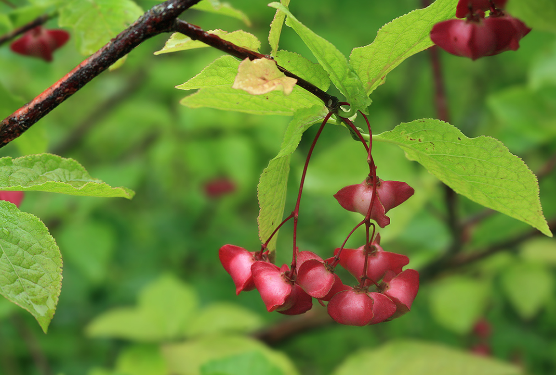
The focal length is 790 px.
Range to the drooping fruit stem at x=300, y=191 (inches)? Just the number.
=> 6.6
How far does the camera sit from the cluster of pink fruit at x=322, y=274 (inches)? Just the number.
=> 6.4
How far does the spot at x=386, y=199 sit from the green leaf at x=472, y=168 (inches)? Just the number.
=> 0.7
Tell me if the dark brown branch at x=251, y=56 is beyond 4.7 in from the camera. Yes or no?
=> Yes.
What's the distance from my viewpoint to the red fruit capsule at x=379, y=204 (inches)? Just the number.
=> 6.4
